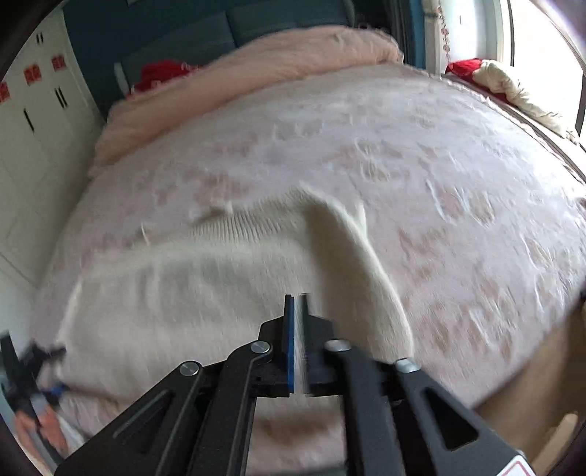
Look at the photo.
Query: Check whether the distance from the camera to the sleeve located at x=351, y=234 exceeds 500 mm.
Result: no
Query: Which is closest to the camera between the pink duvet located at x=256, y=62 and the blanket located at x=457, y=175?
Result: The blanket.
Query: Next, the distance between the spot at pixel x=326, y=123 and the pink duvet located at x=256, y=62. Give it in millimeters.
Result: It's about 666 mm.
